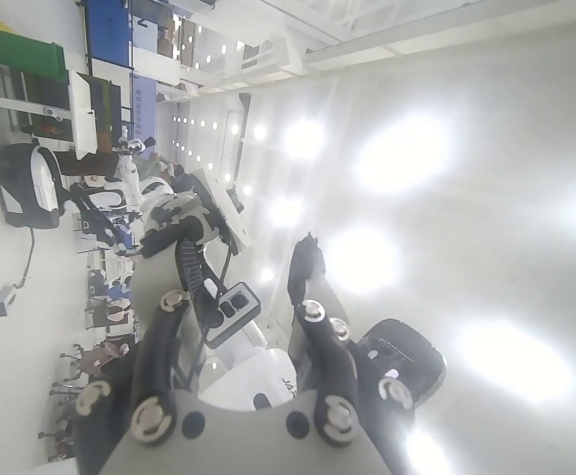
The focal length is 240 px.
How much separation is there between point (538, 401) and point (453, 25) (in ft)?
21.485

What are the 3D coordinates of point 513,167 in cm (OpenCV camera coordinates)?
(380.6, -117.1, 493.5)

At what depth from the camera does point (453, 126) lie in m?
5.640

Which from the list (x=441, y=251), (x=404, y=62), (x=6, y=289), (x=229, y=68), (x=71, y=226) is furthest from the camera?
(x=229, y=68)

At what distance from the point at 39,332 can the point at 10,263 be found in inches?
44.45

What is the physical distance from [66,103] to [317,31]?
25.441 ft

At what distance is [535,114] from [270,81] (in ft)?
28.141

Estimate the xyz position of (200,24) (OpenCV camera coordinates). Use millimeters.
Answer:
(-2450, -5783, 6680)

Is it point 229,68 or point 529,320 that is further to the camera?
point 229,68

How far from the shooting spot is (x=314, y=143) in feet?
27.936

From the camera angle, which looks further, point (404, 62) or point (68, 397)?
point (404, 62)

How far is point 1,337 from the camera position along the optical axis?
1.613m

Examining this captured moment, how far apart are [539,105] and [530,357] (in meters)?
4.182

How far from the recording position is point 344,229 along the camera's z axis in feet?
24.320

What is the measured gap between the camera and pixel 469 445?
17.152ft

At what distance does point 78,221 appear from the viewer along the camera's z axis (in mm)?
4514

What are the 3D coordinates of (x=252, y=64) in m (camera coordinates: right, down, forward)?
(-1.499, -6.645, 9.692)

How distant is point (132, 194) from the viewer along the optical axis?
220.4 centimetres

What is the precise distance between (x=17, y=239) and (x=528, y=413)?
778.6 centimetres

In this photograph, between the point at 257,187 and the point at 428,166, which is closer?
the point at 428,166

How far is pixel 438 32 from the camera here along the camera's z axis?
16.777ft

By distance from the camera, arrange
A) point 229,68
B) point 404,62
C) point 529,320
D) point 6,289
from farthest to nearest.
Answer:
point 229,68
point 404,62
point 529,320
point 6,289

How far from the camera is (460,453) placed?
5337mm
